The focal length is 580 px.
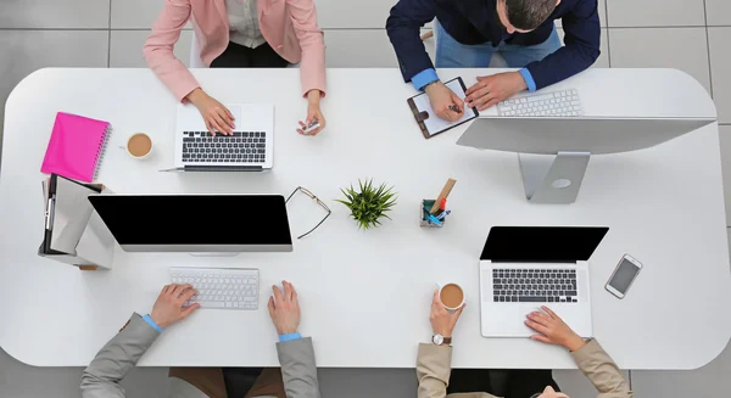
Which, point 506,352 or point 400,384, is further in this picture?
point 400,384

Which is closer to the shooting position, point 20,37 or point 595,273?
point 595,273

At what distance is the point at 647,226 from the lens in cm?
170

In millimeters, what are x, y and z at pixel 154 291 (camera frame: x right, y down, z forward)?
(-597, 261, 1642)

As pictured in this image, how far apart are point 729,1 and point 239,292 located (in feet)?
8.40

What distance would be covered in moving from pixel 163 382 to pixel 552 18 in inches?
75.7

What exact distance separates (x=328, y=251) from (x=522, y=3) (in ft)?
2.76

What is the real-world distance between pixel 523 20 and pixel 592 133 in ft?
1.15

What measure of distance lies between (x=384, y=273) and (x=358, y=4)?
150 centimetres

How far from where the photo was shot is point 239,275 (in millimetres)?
1640

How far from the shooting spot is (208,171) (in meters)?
1.71

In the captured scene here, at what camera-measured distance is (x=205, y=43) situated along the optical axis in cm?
200

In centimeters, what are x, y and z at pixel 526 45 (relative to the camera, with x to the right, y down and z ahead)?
(56, -53, 201)

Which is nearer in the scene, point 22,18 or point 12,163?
point 12,163

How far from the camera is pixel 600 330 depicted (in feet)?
5.34

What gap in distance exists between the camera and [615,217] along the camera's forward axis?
171 cm

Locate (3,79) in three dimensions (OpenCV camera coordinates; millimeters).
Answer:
(-1605, -529, 2574)

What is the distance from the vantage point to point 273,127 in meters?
1.75

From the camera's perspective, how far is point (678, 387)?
2326mm

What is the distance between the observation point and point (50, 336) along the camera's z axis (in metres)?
1.62

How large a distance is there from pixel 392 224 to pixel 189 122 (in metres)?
0.68
